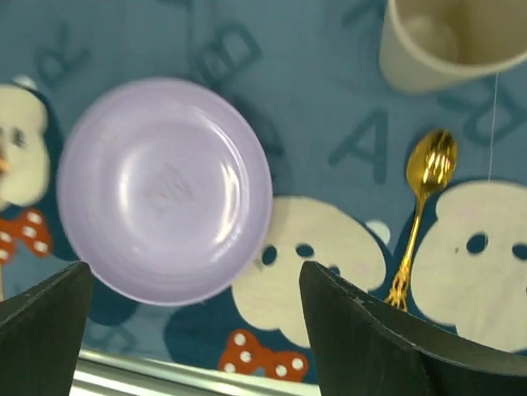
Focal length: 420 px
[request] Forward distance along the tool axis, fingertips to the gold spoon @ 431,165, in cm? Roughly is fine. Reply in plain English.
[reply] 16 cm.
[request] In this image, is the cup less than 12 cm from the tips of the fingers? Reply YES or NO.
[reply] NO.
[request] left or right to line up w/ the gold spoon @ 431,165? Reply in plain English.
[reply] It's right for the gold spoon @ 431,165.
